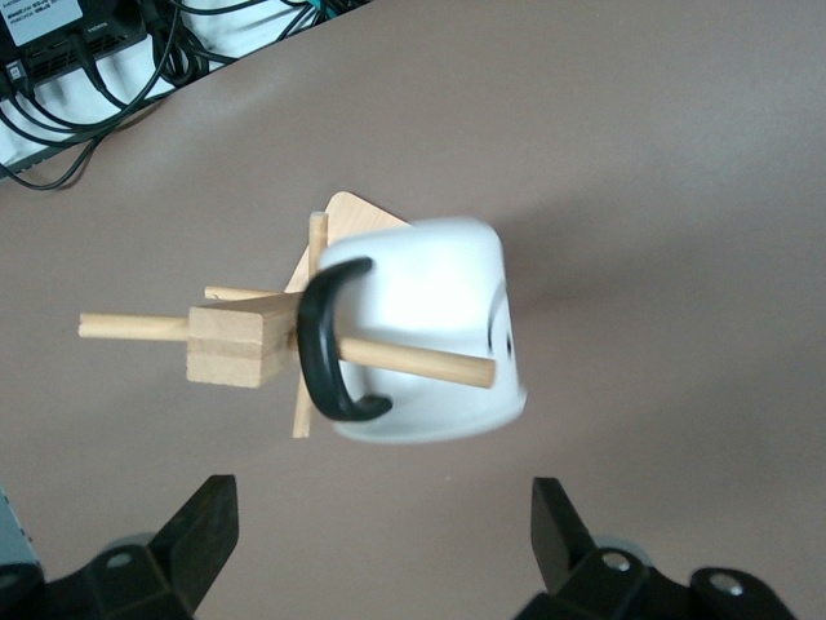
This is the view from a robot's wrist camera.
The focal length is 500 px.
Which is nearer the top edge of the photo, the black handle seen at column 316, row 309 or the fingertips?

The black handle seen at column 316, row 309 is nearer the top of the photo than the fingertips.

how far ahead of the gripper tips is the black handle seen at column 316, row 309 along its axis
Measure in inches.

Roughly 1.0 in.

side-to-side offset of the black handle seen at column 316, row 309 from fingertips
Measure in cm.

Something like 2.7 cm left.

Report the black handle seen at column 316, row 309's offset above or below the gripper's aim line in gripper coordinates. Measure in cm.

You'd move 6.2 cm up.

